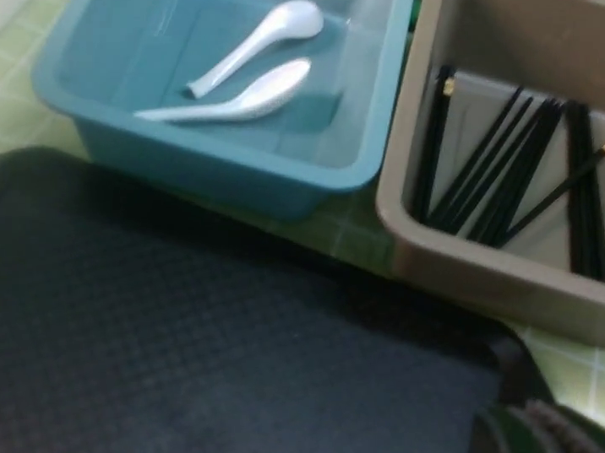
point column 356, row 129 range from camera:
54.0 centimetres
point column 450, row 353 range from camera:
52.1 centimetres
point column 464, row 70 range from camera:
70.0 centimetres
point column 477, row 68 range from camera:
69.8 centimetres
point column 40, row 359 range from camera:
46.1 centimetres
